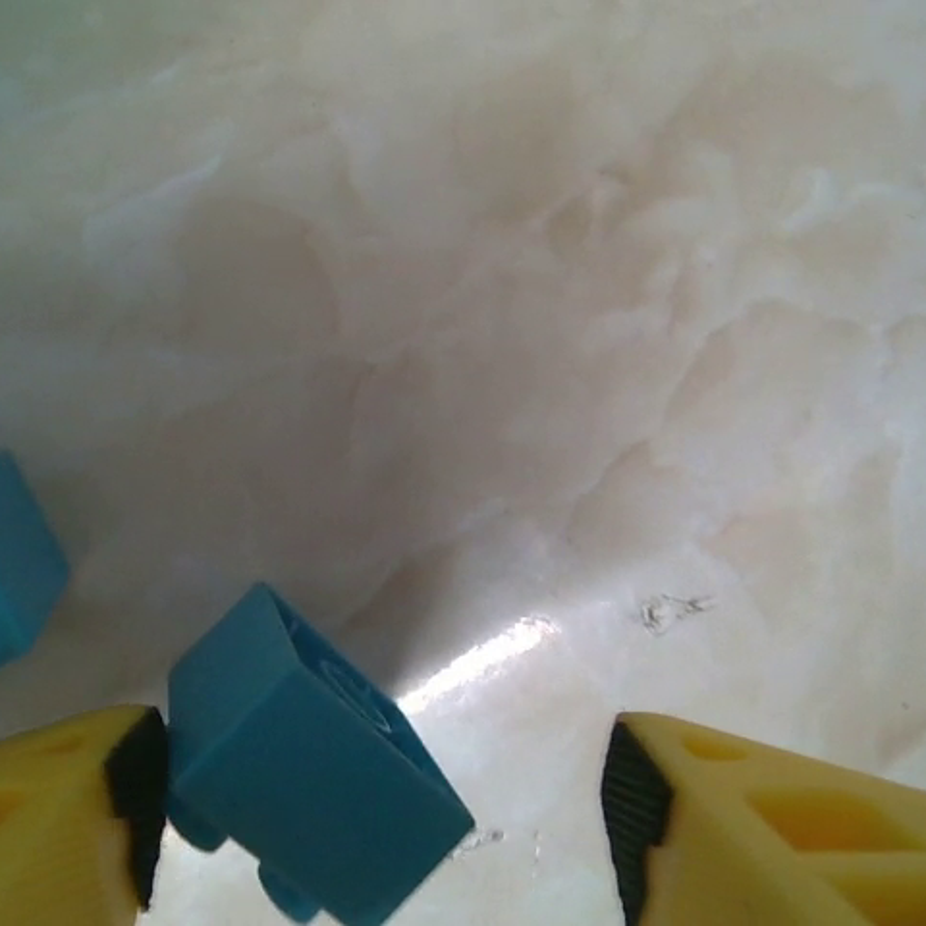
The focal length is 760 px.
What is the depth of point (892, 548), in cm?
14.4
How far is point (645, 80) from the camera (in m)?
0.117
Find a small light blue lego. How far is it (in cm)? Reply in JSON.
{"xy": [305, 762], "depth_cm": 8.3}
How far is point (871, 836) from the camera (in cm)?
6.7
